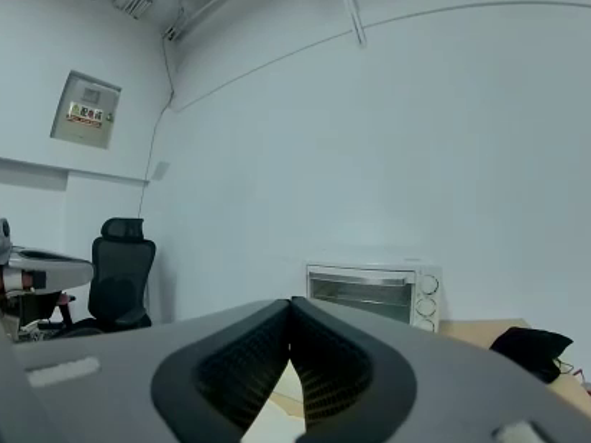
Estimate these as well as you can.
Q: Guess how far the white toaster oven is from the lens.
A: ~53.6 cm
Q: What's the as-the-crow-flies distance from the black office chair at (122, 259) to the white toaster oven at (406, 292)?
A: ~160.9 cm
